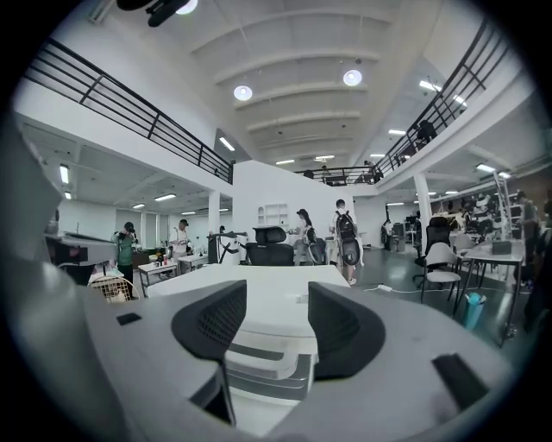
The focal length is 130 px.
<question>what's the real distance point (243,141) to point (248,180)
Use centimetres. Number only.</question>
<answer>288.2</answer>
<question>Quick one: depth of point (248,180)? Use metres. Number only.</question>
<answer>4.495</answer>
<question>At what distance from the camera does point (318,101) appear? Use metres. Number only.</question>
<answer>4.379</answer>
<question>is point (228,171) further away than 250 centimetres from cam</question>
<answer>yes</answer>
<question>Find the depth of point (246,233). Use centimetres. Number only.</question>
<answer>422.4</answer>
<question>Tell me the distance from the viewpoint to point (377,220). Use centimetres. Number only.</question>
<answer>583.6</answer>
